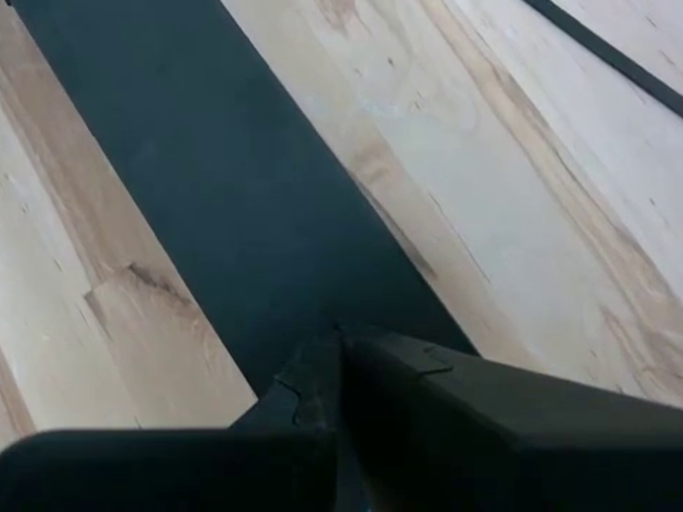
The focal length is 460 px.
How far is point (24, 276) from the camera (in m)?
0.19
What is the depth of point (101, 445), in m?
0.03
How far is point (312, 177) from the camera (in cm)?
16.5
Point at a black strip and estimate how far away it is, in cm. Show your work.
Location: (283, 249)
Opposite edges: (158, 237), (312, 129)
Size in the image = √((312 - 158)² + (237 - 129)²) = 188 px
Actual size ≈ 7.1 cm
Depth = focal length · actual size / size in the image = 460 · 7.1 / 188 = 17.4 cm
